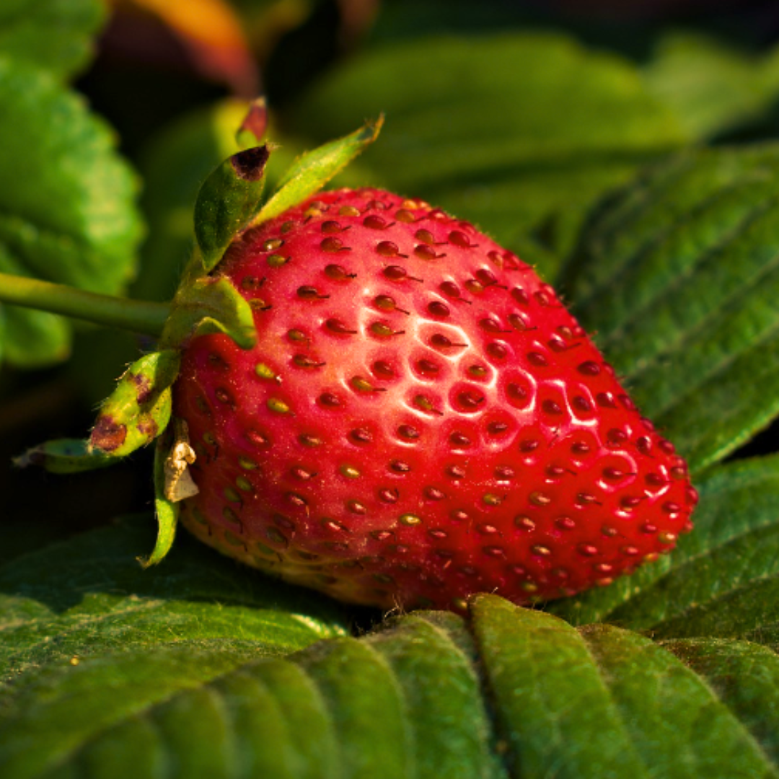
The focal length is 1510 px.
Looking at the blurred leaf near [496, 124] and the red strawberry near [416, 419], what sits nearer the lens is the red strawberry.
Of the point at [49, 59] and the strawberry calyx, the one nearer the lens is the strawberry calyx.
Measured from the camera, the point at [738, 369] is 4.7 inches away.
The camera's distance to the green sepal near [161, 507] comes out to 4.0 inches.
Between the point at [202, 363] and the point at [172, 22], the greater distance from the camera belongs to the point at [172, 22].
